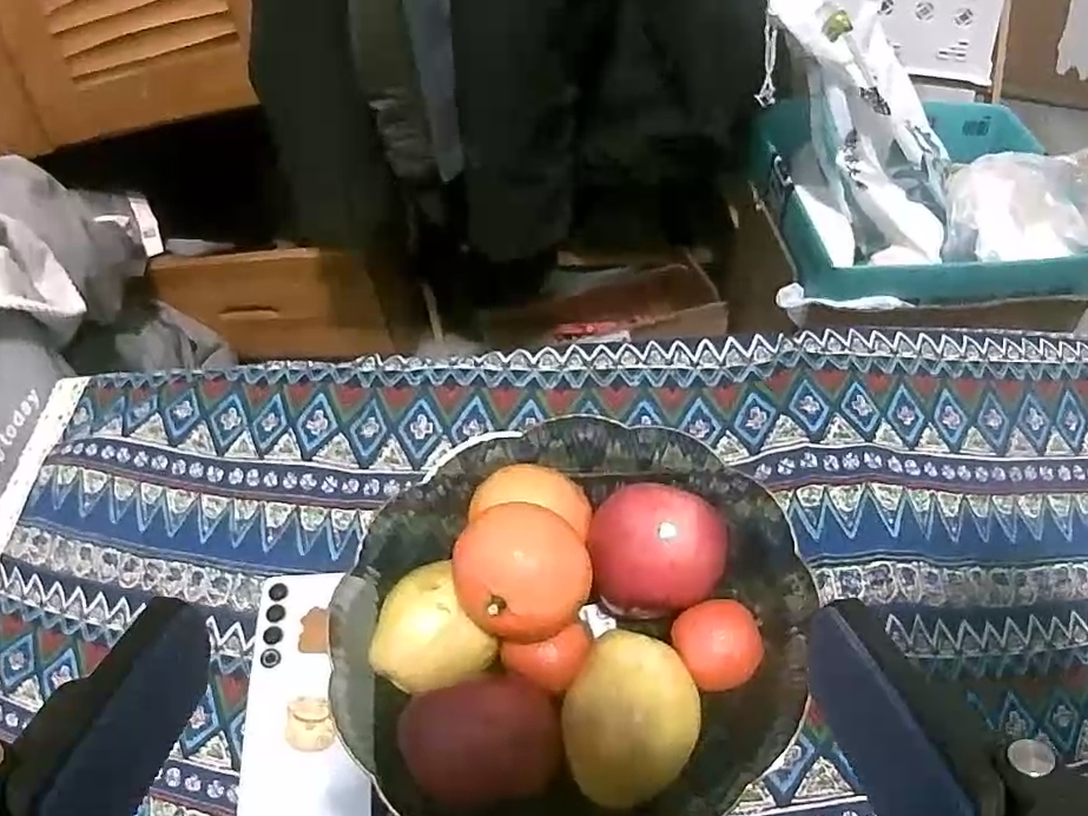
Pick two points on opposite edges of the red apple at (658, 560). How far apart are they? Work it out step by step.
Real size: about 6.4 cm
Opposite edges: (658, 484), (658, 614)
Size in pixels = 614 - 484 = 130 px
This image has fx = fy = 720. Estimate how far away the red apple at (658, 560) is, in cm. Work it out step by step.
Distance = focal length * real size / size in pixels = 720 * 6.4 / 130 = 35.4 cm
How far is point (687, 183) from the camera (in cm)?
69.2
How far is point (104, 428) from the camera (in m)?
0.476
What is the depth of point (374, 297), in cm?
89.2
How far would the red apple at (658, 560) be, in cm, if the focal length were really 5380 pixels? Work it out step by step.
Distance = focal length * real size / size in pixels = 5380 * 6.4 / 130 = 264.9 cm
